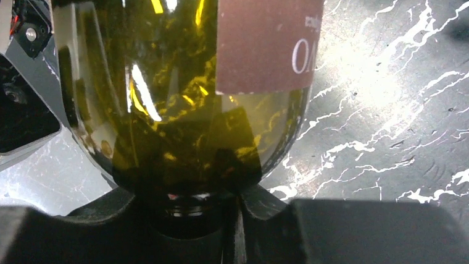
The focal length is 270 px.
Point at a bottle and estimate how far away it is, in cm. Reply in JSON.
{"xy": [184, 101], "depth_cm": 7.5}
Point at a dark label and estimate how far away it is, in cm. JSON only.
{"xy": [269, 8], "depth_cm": 7.2}
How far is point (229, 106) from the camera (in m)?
0.078
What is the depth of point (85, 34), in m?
0.077
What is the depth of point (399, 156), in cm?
29.1
